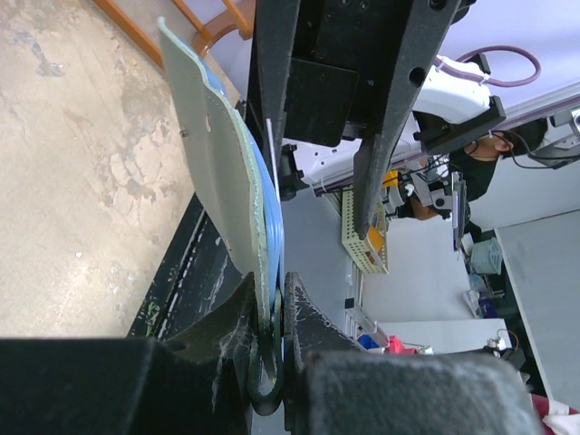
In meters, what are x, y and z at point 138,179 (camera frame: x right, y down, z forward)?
(-0.219, -0.057, 0.492)

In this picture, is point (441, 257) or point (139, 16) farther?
point (441, 257)

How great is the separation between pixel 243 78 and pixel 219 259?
46.1 cm

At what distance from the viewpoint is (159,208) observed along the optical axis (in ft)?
1.68

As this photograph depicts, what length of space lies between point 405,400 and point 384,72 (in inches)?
6.93

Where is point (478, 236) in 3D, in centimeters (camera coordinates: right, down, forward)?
(178.4, 15.9, 340.7)

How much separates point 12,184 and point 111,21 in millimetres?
315

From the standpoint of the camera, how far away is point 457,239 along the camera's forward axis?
2.573ft

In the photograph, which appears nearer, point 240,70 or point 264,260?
point 264,260

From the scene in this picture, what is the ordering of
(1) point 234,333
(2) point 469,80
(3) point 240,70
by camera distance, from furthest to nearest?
1. (3) point 240,70
2. (2) point 469,80
3. (1) point 234,333

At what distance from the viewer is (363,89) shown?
0.20 m

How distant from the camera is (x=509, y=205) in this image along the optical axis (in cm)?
318.4

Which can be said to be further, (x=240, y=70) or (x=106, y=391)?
(x=240, y=70)

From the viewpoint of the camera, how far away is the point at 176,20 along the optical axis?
0.66 metres

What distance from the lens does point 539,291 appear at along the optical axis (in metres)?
2.85

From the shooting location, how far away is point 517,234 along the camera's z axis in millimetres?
3234

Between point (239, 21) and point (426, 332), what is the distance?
2.80 metres

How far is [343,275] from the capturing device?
1025 mm

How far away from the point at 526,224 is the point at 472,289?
0.93m

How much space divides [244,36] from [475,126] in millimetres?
378

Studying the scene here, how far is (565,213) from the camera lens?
312.8cm

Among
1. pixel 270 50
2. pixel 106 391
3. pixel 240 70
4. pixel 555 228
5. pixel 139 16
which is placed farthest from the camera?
pixel 555 228

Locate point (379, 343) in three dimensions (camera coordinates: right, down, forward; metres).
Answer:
(0.263, 0.384, 1.094)
